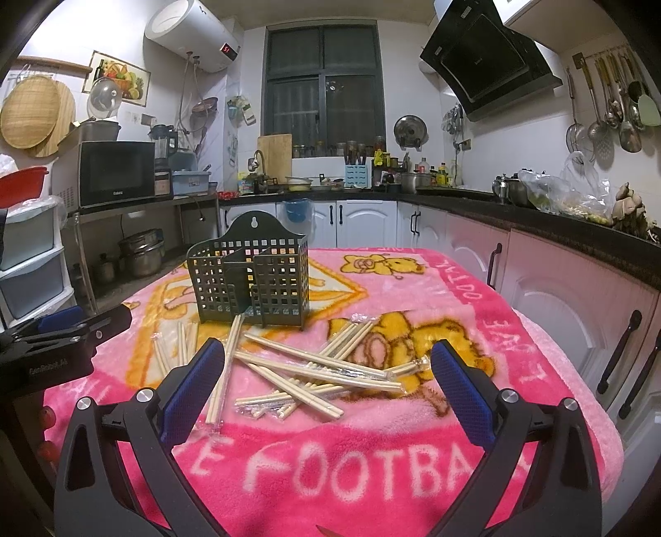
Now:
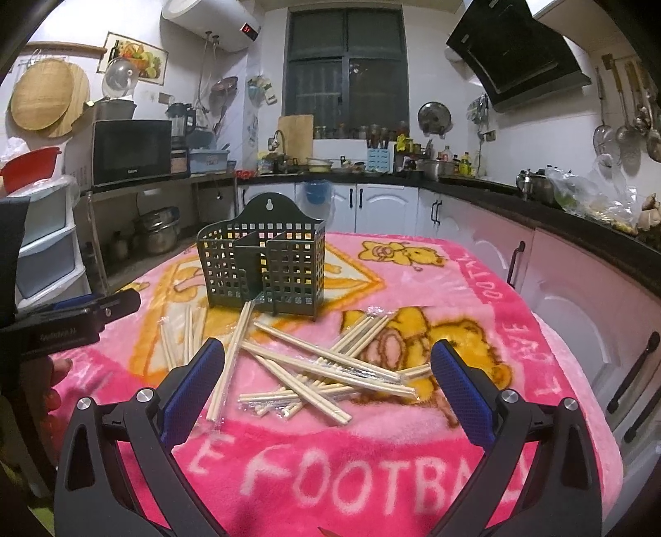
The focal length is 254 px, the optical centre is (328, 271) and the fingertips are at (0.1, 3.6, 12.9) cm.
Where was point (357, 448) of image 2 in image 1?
[351, 440]
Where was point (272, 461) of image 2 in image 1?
[271, 456]
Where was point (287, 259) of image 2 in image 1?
[273, 273]
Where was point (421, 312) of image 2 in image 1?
[403, 316]
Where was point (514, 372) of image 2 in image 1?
[498, 363]
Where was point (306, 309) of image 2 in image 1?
[294, 319]
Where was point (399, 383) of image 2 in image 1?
[386, 380]
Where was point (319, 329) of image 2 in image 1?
[307, 337]
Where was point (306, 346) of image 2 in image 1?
[296, 352]
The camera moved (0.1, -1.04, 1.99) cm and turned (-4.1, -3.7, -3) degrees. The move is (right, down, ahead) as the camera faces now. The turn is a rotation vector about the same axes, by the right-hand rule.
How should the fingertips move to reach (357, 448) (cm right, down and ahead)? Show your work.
Same point in image 1: (351, 440)
Lens distortion: too large to triangulate
Depth ~ 15.4 cm
Right of the camera ~ 2.2 cm
Down from the camera ~ 13.1 cm
From the fingertips = (right, down, depth) - fingertips = (2.2, 13.1, 15.4) - (0.1, 3.6, 12.9) = (2.1, 9.5, 2.5) cm
Is that point where the fingertips would close? no
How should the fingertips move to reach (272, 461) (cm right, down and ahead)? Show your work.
Same point in image 1: (271, 456)
Lens distortion: too large to triangulate
Depth ~ 14.3 cm
Right of the camera ~ -4.1 cm
Down from the camera ~ 13.8 cm
From the fingertips = (right, down, depth) - fingertips = (-4.1, 13.8, 14.3) - (0.1, 3.6, 12.9) = (-4.2, 10.2, 1.4) cm
Is that point where the fingertips would close? no
